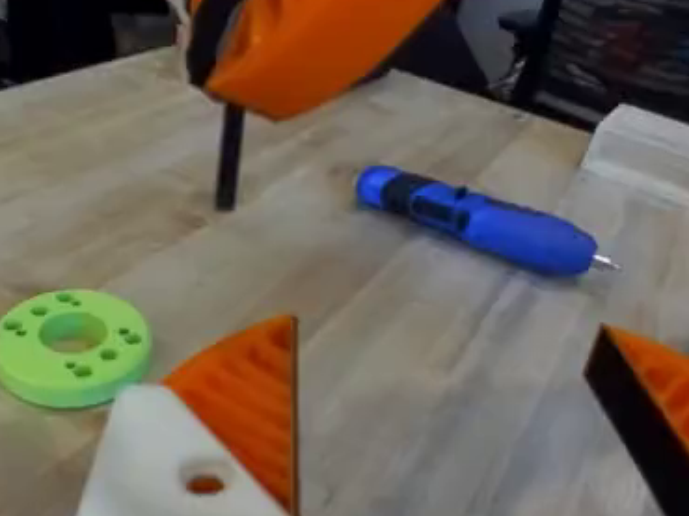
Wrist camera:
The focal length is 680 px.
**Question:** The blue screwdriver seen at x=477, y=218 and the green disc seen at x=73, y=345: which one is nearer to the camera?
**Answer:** Of the blue screwdriver seen at x=477, y=218 and the green disc seen at x=73, y=345, the camera is closer to the green disc.

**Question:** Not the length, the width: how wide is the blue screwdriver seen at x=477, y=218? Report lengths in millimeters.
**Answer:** Measured across, the blue screwdriver seen at x=477, y=218 comes to 46 millimeters.

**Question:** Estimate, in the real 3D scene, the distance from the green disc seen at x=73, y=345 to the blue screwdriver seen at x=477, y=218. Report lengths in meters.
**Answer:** The actual distance between the green disc seen at x=73, y=345 and the blue screwdriver seen at x=477, y=218 is close to 0.337 meters.

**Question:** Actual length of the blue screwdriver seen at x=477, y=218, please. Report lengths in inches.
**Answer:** The longest visible dimension of the blue screwdriver seen at x=477, y=218 is 8.7 inches.

